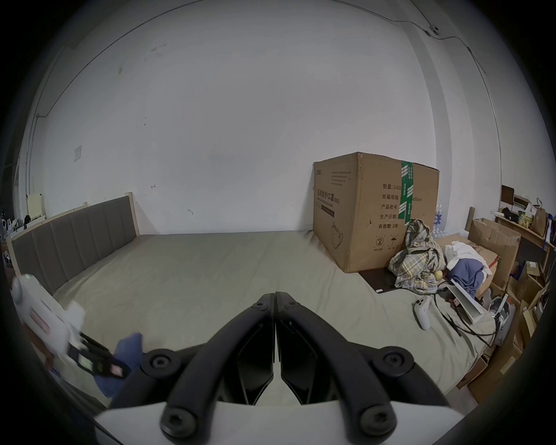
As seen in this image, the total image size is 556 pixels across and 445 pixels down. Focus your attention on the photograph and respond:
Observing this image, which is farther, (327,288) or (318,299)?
(327,288)

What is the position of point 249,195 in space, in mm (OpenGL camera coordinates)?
(-202, 194, -1133)

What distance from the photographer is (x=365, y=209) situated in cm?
57.9

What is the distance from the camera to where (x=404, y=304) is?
0.419 meters

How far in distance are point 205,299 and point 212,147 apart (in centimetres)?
97.9

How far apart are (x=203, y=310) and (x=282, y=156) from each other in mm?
1005

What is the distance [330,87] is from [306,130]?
0.434 m

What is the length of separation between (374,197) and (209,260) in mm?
799

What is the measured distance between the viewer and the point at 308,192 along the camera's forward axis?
1.158m

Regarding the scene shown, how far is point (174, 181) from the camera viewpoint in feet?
3.484

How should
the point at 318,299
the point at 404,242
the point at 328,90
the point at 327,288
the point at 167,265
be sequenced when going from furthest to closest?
the point at 328,90 > the point at 167,265 > the point at 404,242 > the point at 327,288 > the point at 318,299

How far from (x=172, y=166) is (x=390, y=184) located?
1.365 m

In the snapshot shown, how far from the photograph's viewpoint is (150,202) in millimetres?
1086

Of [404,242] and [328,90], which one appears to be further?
[328,90]

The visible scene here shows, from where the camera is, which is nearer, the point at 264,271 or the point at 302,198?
the point at 264,271

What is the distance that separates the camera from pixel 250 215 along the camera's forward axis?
1172 mm

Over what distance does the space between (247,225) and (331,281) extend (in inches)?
29.95

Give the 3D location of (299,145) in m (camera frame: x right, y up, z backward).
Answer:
(0.146, 0.537, -1.056)

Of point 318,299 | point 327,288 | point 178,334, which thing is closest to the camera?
point 178,334

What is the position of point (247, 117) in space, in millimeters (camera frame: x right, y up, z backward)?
(-213, 729, -976)

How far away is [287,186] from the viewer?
113.7 centimetres

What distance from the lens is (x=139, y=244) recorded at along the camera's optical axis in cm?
92.3

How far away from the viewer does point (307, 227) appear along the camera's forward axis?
1.231 meters
